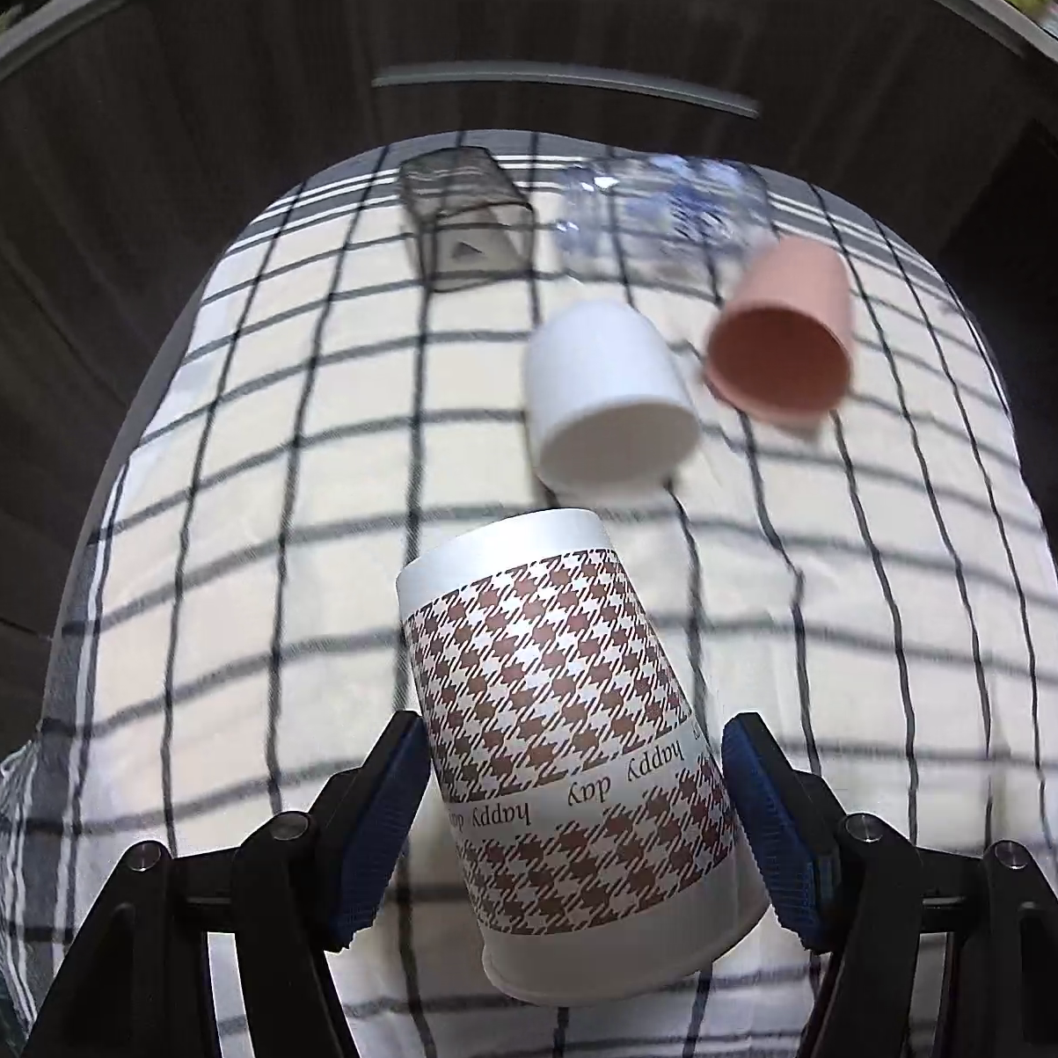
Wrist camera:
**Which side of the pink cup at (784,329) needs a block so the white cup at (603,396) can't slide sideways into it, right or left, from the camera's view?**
left

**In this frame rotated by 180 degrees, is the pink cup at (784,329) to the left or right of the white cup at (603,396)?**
left

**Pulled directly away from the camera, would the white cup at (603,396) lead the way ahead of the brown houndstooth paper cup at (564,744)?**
yes

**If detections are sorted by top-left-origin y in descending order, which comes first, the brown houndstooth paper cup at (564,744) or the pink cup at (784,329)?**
the brown houndstooth paper cup

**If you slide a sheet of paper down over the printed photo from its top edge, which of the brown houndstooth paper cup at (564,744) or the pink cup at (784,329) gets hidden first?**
the pink cup

